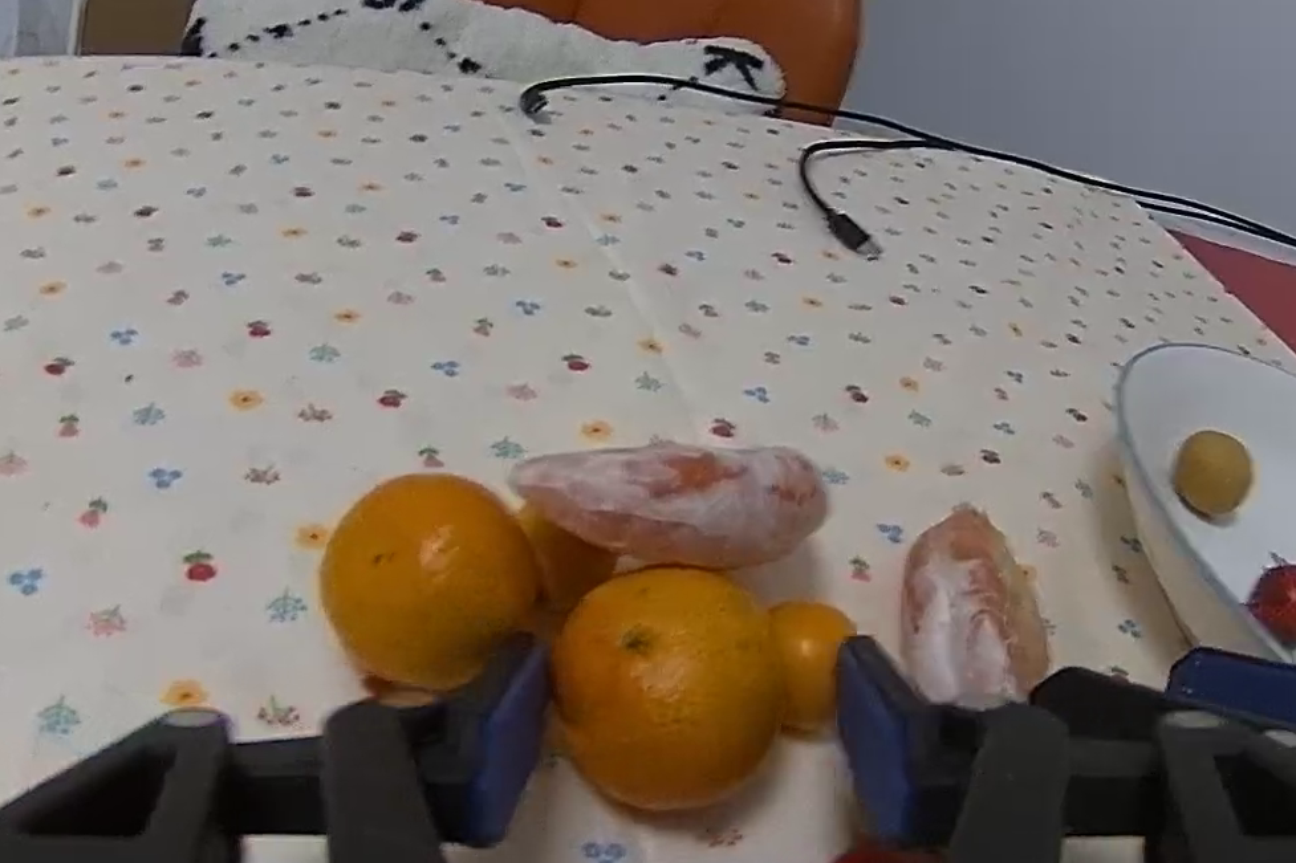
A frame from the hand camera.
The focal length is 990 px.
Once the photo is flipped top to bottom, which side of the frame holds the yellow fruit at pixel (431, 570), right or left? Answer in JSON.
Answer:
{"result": "left"}
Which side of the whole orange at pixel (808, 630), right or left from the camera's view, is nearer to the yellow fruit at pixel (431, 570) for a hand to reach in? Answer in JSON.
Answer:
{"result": "left"}
